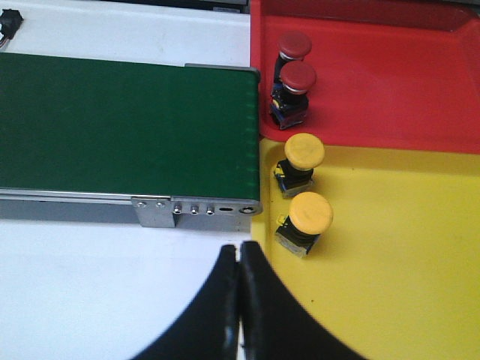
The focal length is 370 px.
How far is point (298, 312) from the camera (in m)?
0.075
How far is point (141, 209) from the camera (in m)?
0.334
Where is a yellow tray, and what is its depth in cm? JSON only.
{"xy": [388, 279], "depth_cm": 36.2}
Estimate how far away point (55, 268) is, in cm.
34.8
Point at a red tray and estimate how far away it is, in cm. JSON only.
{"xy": [395, 64], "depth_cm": 50.4}
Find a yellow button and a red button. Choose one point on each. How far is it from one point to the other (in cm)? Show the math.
Yellow button: pixel (310, 213), depth ≈ 31.0 cm
Red button: pixel (294, 43), depth ≈ 40.3 cm
Offset across the image ≈ 17.4 cm
Depth offset = 40.3 − 31.0 = 9.3 cm
Straight-line distance = √(offset across the image² + depth offset²) = √(17.4² + 9.3²) = 19.7 cm
